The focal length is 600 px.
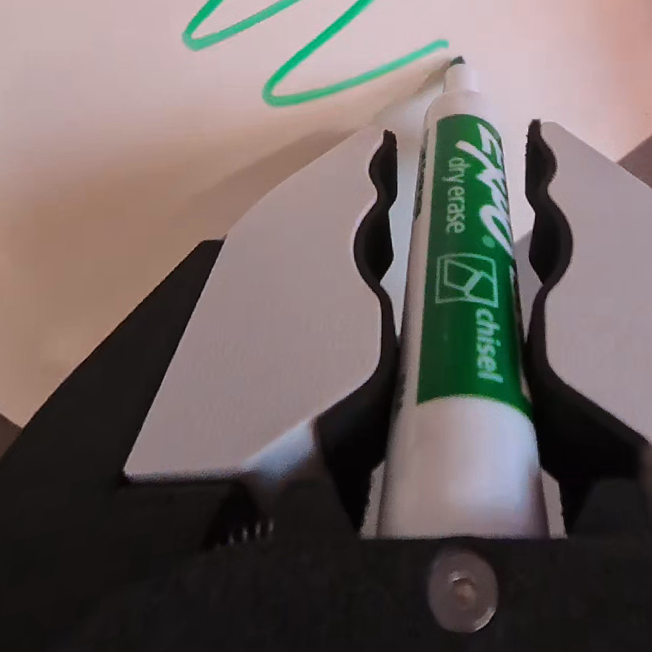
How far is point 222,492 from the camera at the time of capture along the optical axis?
71mm

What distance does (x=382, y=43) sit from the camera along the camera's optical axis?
0.471ft

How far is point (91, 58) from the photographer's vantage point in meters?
0.158

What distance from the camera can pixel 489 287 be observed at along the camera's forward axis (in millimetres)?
80

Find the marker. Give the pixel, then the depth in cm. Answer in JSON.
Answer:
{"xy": [463, 293], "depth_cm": 7.9}

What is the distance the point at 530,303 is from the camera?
167 millimetres

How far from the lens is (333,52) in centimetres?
14.7

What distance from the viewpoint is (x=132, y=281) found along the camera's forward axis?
0.638 ft

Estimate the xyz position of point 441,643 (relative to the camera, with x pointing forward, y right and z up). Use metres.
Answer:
(0.054, 0.010, -0.024)

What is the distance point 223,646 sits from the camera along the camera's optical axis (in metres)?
0.057
